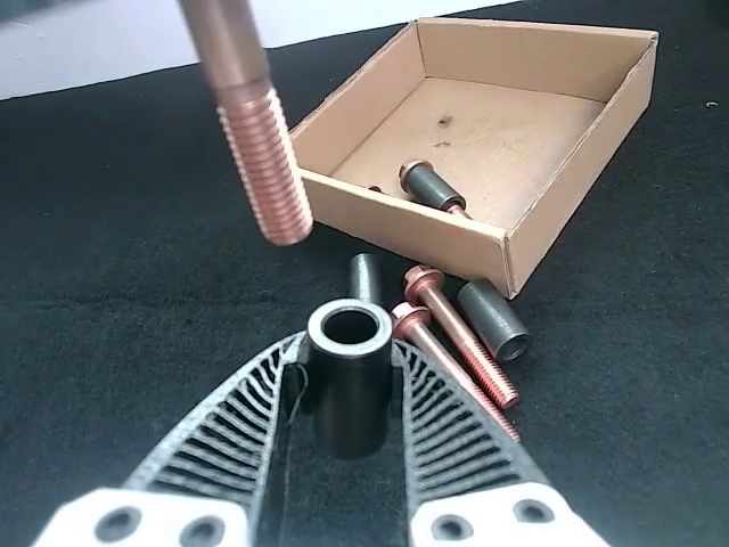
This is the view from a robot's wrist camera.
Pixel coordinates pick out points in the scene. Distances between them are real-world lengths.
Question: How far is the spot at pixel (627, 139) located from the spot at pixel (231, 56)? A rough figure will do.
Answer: 26 cm

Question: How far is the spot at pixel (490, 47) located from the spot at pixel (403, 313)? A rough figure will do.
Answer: 19 cm

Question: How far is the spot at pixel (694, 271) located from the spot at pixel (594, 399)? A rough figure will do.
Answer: 7 cm

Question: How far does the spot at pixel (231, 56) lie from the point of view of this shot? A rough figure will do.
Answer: 8 cm

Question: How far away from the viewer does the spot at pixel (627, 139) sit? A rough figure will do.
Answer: 28 cm

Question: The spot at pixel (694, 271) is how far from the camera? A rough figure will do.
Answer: 21 cm

